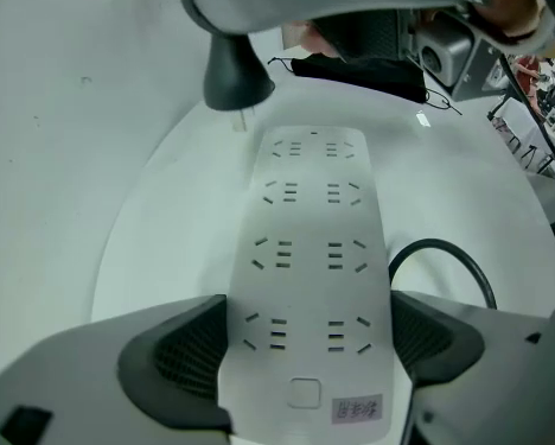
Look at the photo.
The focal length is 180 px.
(1) Between pixel (286, 146) and pixel (331, 351), which is further from where the shot was taken? Use a full sentence.
Solution: Of pixel (331, 351) and pixel (286, 146), the more remote from the camera is pixel (286, 146).
(2) Find out if the white power strip near (310, 261) is farther than 6 centimetres from the camera
(yes/no)
Solution: yes
(3) From pixel (470, 120), how far is the white power strip near (310, 261) (cm)? Use a full sentence.
Solution: The distance of pixel (470, 120) from the white power strip near (310, 261) is about 35.9 centimetres.
